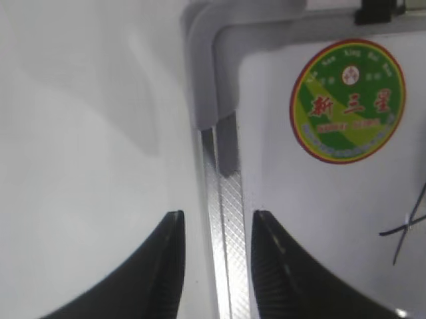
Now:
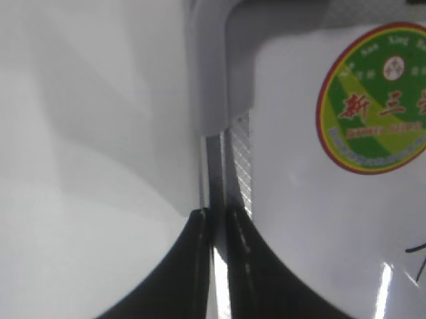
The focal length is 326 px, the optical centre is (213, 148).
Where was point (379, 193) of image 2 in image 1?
[349, 180]
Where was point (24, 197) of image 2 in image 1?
[57, 180]
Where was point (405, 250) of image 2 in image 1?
[379, 234]
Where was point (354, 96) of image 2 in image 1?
[320, 98]
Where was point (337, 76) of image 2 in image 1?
[304, 82]
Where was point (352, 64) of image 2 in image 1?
[315, 72]
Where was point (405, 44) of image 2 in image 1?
[358, 55]
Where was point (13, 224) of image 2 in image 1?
[47, 203]
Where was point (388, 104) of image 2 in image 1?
[349, 104]
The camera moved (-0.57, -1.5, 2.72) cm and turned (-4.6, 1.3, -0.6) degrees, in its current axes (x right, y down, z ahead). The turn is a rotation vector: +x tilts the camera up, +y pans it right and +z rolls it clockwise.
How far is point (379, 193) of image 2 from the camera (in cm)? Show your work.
Same point in image 1: (349, 180)
Lens distortion: small
With the camera's turn undone = (349, 180) rotated by (4.6, -1.3, 0.6) degrees = (340, 155)
Shift in x = 340 - 379 = -39 px
Pixels from centre = 340 - 213 = 127 px
Depth = (focal length * move right - pixels from centre * move ahead) / shift = (326 * (-0.57) - 127 * 2.72) / (-39) = (-185.82 - 345.44) / (-39) = -531.26 / (-39) = 13.6 cm
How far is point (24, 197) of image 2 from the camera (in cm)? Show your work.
Same point in image 1: (57, 180)
Lens distortion: small
With the camera's turn undone = (57, 180) rotated by (4.6, -1.3, 0.6) degrees = (48, 152)
Shift in y = 152 - 197 = -45 px
Pixels from centre = 152 - 148 = 4 px
Depth = (focal length * move down - pixels from centre * move ahead) / shift = (326 * (-1.5) - 4 * 2.72) / (-45) = (-489 - 10.88) / (-45) = -499.88 / (-45) = 11.1 cm
